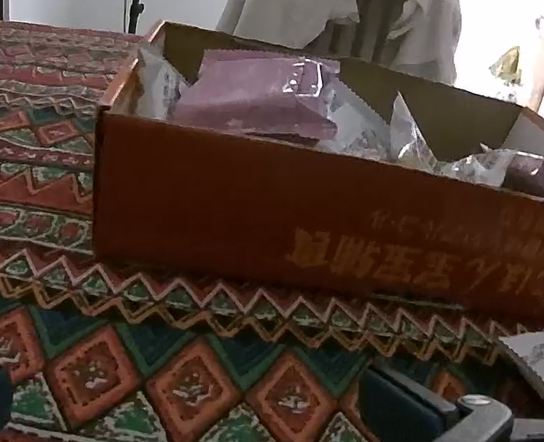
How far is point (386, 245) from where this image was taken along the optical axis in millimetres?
244

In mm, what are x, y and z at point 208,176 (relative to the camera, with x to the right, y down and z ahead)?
(-26, -18, 220)

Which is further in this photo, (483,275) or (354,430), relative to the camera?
(483,275)

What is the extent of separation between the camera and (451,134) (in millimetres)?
462

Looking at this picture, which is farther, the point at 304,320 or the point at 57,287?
the point at 304,320

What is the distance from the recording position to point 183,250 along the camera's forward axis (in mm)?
239

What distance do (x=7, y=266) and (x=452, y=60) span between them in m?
1.176

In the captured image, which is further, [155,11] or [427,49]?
[155,11]

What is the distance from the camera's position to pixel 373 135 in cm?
29.9

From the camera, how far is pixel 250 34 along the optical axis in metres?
1.182

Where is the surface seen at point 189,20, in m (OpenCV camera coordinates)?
(-0.278, -0.717, 1.841)

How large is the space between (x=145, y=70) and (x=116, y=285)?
11.2cm

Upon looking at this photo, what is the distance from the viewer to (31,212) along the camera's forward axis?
259 mm

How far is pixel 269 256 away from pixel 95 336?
3.35 inches

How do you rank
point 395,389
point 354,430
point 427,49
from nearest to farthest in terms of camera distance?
1. point 395,389
2. point 354,430
3. point 427,49

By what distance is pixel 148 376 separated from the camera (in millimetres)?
187

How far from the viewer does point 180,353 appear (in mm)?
202

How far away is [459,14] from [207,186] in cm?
113.7

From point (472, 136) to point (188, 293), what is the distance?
13.17 inches

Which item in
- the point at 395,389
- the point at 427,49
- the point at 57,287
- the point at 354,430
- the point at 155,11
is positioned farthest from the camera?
the point at 155,11

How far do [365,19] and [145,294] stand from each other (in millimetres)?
1118

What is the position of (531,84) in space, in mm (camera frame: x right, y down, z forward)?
(1997, -1027, 3721)

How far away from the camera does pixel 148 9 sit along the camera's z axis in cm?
177.8
